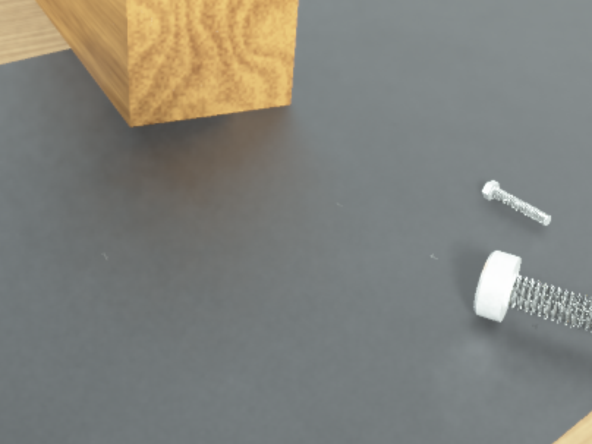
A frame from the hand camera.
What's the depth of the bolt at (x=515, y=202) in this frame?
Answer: Roughly 25.5 centimeters.
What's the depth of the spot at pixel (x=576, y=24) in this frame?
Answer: Roughly 39.5 centimeters.
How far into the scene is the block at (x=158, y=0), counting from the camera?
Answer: Roughly 26.8 centimeters.
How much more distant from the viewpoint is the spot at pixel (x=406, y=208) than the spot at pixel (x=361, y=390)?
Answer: Roughly 6.4 centimeters.
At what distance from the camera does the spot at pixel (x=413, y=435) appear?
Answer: Roughly 18.1 centimeters.
